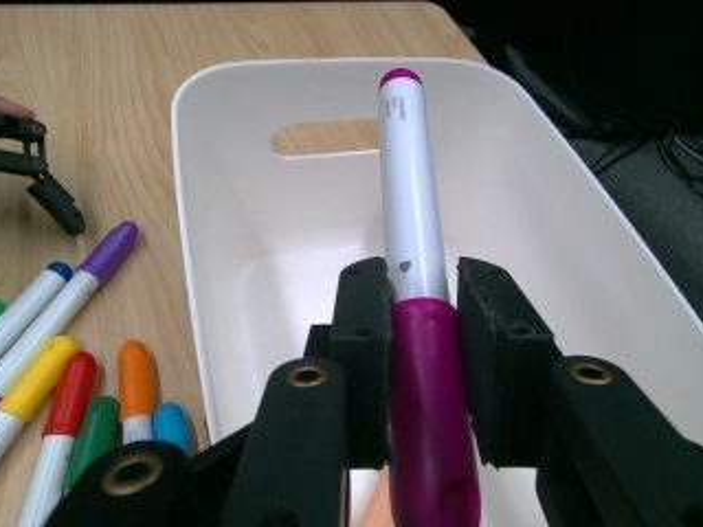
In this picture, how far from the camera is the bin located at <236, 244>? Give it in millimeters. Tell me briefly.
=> From where the picture was taken, the bin located at <236, 244> is about 307 millimeters away.
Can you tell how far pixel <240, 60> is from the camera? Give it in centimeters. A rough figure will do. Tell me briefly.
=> Pixel <240, 60> has a depth from the camera of 47 centimeters.
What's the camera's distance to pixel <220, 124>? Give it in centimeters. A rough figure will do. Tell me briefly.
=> The range from the camera to pixel <220, 124> is 24 centimeters.
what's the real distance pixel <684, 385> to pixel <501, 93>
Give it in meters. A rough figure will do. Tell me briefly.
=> distance from pixel <684, 385> to pixel <501, 93> is roughly 0.17 meters
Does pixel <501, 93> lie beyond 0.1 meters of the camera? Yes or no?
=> Yes
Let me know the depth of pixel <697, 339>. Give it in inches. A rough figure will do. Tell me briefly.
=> From the lens, pixel <697, 339> is about 7 inches away.
